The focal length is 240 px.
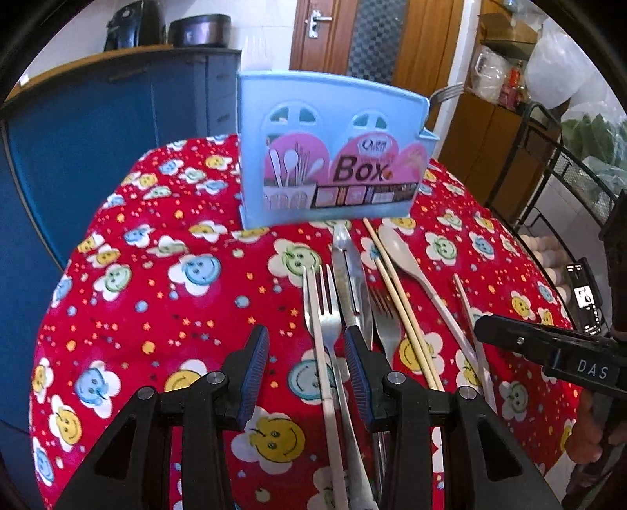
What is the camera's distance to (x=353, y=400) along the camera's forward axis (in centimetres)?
12.3

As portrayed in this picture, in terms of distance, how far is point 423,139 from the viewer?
185 millimetres

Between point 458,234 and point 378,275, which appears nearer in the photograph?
point 378,275

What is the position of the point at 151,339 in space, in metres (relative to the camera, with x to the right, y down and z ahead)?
(-0.104, 0.047, 0.131)

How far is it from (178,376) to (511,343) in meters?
0.21

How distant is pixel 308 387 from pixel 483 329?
0.407 ft

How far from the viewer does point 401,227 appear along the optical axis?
0.23 m

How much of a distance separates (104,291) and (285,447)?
0.17 meters

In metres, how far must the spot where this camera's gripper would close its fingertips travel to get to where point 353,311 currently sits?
0.04

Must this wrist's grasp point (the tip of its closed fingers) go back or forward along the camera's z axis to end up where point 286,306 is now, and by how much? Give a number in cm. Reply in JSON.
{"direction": "forward", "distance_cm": 3.2}

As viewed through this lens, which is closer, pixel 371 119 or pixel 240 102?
pixel 240 102

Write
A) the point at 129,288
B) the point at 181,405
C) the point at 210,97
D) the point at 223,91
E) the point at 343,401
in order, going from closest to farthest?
1. the point at 181,405
2. the point at 343,401
3. the point at 129,288
4. the point at 210,97
5. the point at 223,91

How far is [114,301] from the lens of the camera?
0.14m

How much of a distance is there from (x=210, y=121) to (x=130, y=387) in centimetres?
113.9

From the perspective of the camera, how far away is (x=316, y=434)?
10.9 centimetres

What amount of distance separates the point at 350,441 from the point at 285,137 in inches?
7.72

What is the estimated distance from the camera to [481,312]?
173mm

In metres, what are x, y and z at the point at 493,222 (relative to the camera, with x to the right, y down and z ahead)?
(0.267, -0.067, 0.271)

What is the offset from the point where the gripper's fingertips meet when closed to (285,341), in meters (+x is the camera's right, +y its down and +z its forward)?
(-0.015, 0.011, 0.017)

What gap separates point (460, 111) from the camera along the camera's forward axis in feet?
2.85

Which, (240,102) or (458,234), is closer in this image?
(240,102)

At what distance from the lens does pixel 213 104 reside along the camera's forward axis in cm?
86.9

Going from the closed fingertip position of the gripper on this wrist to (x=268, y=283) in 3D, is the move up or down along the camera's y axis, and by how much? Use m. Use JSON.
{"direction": "up", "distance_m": 0.024}

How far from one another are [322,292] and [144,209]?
0.23 meters

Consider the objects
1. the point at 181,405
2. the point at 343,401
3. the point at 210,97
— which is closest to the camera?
the point at 181,405

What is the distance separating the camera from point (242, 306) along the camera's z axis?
0.16 metres

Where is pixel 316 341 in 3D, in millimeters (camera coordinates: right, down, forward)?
(5, 45, 145)
